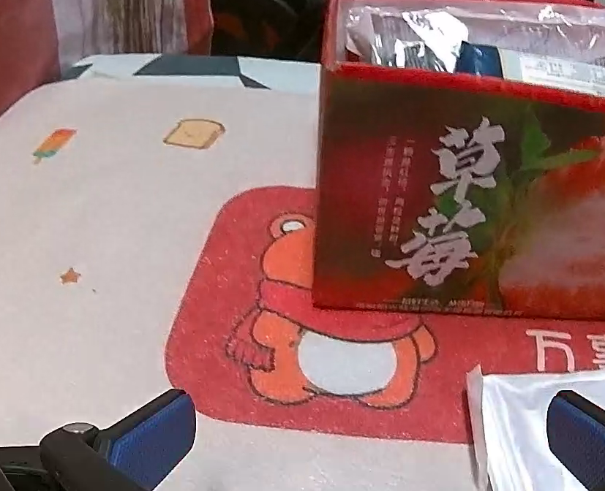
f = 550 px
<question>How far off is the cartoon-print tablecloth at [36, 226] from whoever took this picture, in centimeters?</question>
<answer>32.7 cm</answer>
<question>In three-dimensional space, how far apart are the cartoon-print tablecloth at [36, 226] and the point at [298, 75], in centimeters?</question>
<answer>30.4 cm</answer>
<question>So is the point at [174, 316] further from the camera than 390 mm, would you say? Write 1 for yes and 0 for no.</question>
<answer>0</answer>
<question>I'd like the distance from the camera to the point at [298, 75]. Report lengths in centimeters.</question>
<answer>52.8 cm</answer>
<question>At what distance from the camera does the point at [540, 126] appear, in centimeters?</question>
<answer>20.4 cm</answer>
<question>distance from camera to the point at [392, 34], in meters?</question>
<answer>0.363 m</answer>
